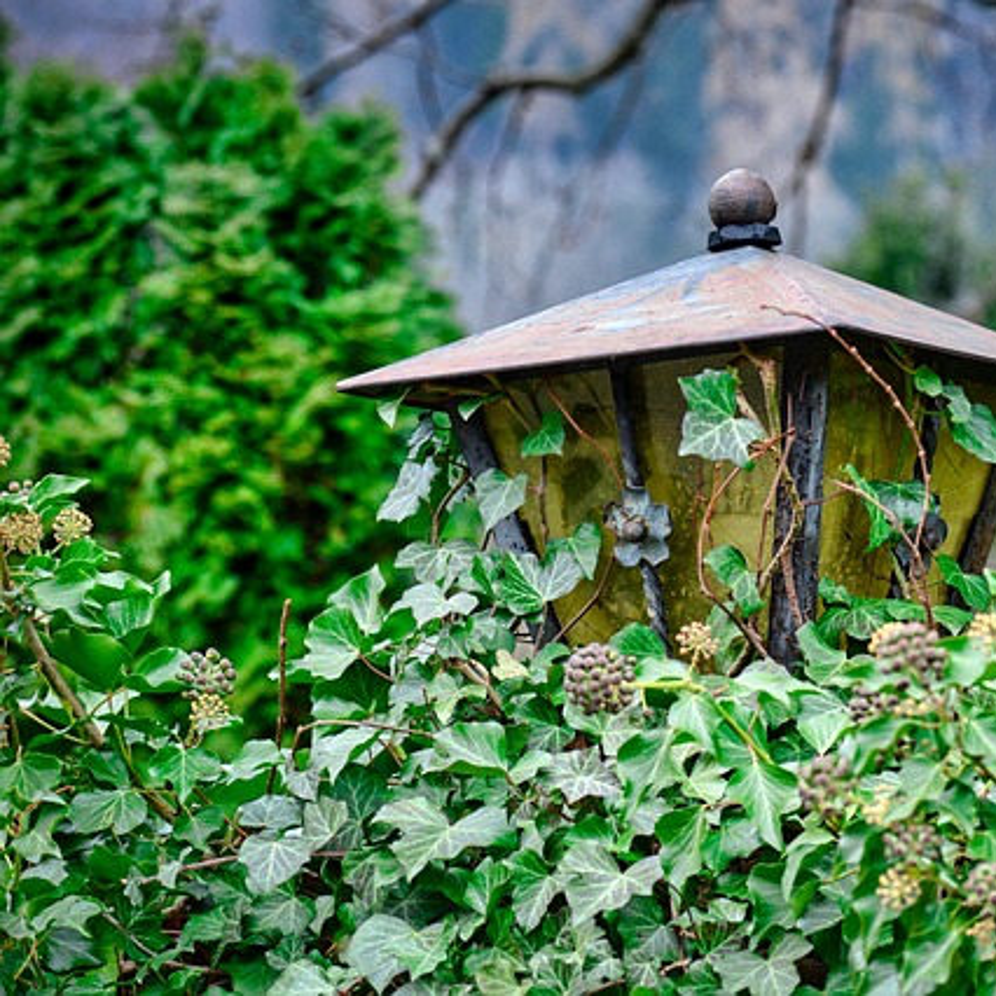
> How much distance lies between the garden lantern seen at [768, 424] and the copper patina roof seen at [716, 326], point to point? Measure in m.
0.059 meters
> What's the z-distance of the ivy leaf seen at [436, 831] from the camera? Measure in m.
1.033 meters
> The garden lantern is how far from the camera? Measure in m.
1.080 meters
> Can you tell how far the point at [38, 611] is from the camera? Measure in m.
1.068 meters
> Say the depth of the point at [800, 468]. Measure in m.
1.081 meters
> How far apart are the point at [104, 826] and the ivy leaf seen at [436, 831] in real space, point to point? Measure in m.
0.170 meters
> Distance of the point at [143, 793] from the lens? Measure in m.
1.094 meters
